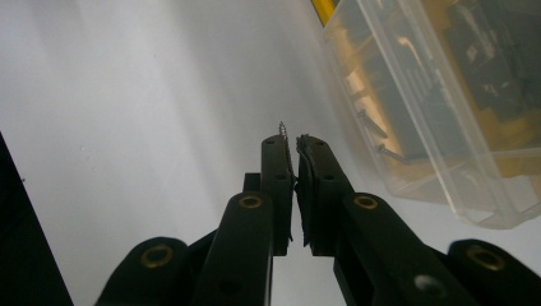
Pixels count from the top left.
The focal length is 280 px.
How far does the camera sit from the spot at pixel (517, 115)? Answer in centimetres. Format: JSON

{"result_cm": 18.7}

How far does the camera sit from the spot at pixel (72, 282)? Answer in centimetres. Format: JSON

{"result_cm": 24.3}

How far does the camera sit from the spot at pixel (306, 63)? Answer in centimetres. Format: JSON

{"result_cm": 30.0}

